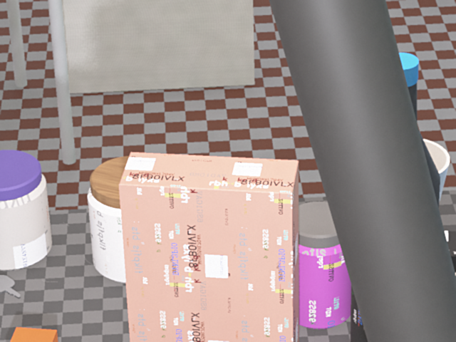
How far is pixel <172, 170> to the jar @ <321, 270> (m)? Round it.

0.2 m

Is pixel <377, 212> at a shallower depth than the jar @ <321, 270>? Write 1 for yes and 0 for no.

1

So which is further, pixel <172, 170> or pixel <273, 65>?

Pixel <273, 65>

What is the distance between pixel <273, 65> and pixel <377, 212>, measured point to point (m)? Round it.

2.8 m

